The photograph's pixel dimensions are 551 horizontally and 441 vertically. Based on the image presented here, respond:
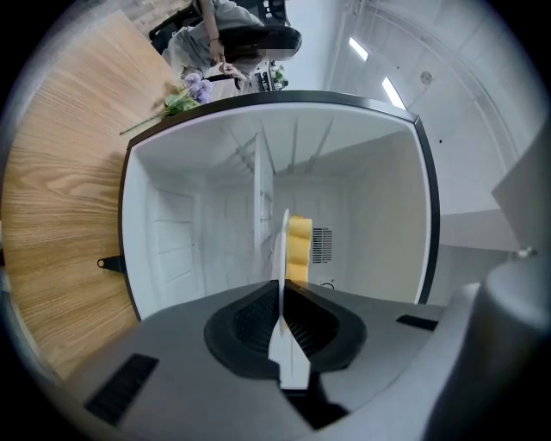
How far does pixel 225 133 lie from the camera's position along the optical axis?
0.140 metres

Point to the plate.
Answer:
(284, 259)

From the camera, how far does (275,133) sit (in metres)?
0.145

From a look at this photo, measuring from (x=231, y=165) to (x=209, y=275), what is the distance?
27.6 cm

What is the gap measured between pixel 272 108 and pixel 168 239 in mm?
283

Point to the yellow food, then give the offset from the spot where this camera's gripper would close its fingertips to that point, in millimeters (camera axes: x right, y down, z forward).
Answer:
[300, 251], offset (12, -25, 0)

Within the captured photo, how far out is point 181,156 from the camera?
0.174 m

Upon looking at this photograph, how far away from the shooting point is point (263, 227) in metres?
0.165

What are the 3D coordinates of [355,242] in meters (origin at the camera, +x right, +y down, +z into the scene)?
(0.175, 0.055, 0.263)

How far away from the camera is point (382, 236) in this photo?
6.77 inches

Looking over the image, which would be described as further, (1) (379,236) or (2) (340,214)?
(2) (340,214)

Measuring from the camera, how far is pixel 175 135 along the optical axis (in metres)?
0.125

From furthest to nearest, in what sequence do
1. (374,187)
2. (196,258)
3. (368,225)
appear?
(196,258)
(368,225)
(374,187)

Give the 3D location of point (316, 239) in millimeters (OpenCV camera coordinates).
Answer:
(94, 52, 299)

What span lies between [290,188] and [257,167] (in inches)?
6.52

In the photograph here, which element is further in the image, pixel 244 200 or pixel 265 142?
pixel 244 200

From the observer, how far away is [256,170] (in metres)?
0.146

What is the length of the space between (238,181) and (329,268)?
12.15 inches

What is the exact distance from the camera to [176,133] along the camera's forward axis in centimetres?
12.2
